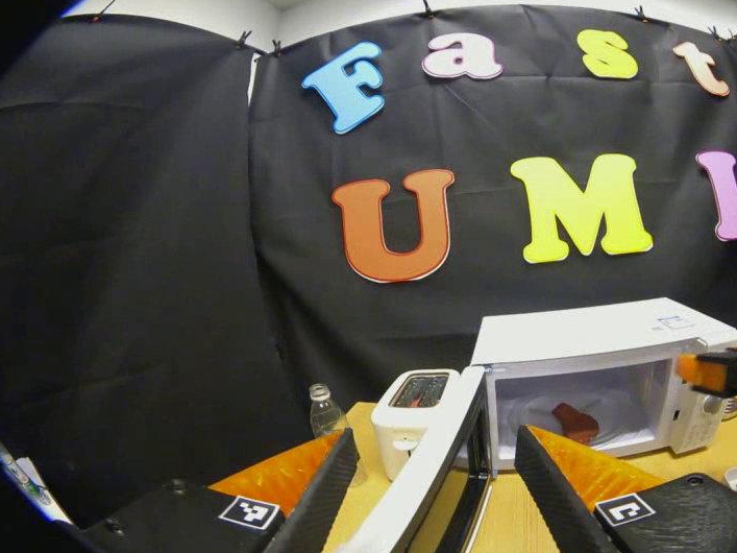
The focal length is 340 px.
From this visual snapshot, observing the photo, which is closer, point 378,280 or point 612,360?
point 612,360

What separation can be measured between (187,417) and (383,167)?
84.2cm

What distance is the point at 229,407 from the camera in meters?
0.73

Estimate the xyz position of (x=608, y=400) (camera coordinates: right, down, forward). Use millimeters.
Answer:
(423, 261, 451)

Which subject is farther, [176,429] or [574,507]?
[176,429]

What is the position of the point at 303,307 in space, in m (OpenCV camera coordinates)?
(-0.168, 0.087, 0.845)

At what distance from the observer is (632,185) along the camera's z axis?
59.1 centimetres

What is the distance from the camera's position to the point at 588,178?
0.64 meters

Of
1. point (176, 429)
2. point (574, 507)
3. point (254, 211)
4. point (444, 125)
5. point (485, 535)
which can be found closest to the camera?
point (574, 507)

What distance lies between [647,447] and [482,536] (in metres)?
0.29

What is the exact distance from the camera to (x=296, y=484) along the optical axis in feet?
0.31

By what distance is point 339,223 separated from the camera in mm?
834

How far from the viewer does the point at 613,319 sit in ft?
1.37

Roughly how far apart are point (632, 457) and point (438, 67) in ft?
3.60

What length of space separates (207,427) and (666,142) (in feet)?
4.66

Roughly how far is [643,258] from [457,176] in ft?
1.68

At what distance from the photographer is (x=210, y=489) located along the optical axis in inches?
3.11

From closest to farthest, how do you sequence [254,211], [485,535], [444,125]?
[485,535] < [444,125] < [254,211]

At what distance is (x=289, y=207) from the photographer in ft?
2.73

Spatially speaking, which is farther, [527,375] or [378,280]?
[378,280]

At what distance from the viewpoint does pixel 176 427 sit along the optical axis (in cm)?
62.3

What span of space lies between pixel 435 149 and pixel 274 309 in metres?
0.62

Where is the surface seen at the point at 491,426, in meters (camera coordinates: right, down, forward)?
(0.160, 0.236, 0.394)
